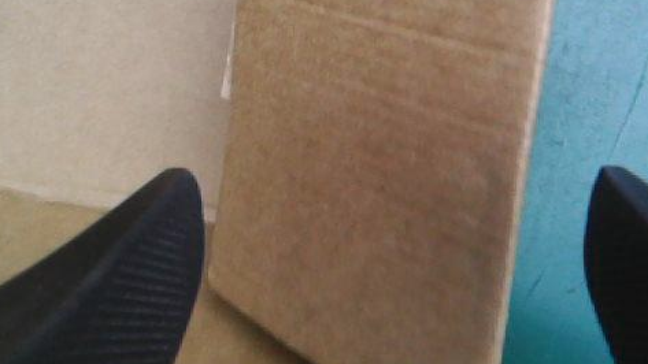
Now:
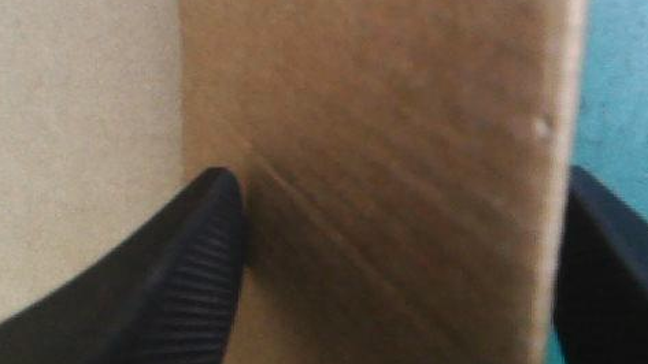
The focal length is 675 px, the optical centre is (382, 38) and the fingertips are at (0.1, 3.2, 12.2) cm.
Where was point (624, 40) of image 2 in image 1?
[593, 3]
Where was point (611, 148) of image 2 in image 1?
[584, 79]
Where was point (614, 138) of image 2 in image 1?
[586, 72]
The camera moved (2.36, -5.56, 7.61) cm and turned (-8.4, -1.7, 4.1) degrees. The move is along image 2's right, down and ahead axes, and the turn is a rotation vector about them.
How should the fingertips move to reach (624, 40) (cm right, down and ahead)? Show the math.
Same point in image 1: (593, 3)
Lens distortion: small
With the camera's turn undone = (593, 3) rotated by (8.4, 1.7, -4.1) degrees = (613, -115)
Disparity in y = -115 − 40 = -155 px
Pixels from centre = -115 − 38 = -153 px
Depth = (focal length × move down − pixels from centre × move ahead) / disparity = (675 × (-5.56) − (-153) × 7.61) / (-155) = (-3753 − (-1164.33)) / (-155) = -2588.67 / (-155) = 16.7 cm
Right of the camera = (x − centre x) × depth / focal length = (624 − 382) × 16.7 / 675 = 6.0 cm
Down from the camera = (y − centre y) × depth / focal length = (40 − 38) × 16.7 / 675 = 0.0 cm
Offset = (right, down, depth) − fingertips = (6.0, 0.0, 16.7) − (0.1, 3.2, 12.2) = (5.9, -3.2, 4.5) cm
Is that point where the fingertips would close? no
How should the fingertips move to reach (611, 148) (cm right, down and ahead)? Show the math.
Same point in image 1: (584, 79)
Lens distortion: small
With the camera's turn undone = (584, 79) rotated by (8.4, 1.7, -4.1) degrees = (606, -36)
Disparity in y = -36 − 148 = -184 px
Pixels from centre = -36 − 38 = -74 px
Depth = (focal length × move down − pixels from centre × move ahead) / disparity = (675 × (-5.56) − (-74) × 7.61) / (-184) = (-3753 − (-563.14)) / (-184) = -3189.86 / (-184) = 17.3 cm
Right of the camera = (x − centre x) × depth / focal length = (611 − 382) × 17.3 / 675 = 5.9 cm
Down from the camera = (y − centre y) × depth / focal length = (148 − 38) × 17.3 / 675 = 2.8 cm
Offset = (right, down, depth) − fingertips = (5.9, 2.8, 17.3) − (0.1, 3.2, 12.2) = (5.8, -0.4, 5.1) cm
Is that point where the fingertips would close? no
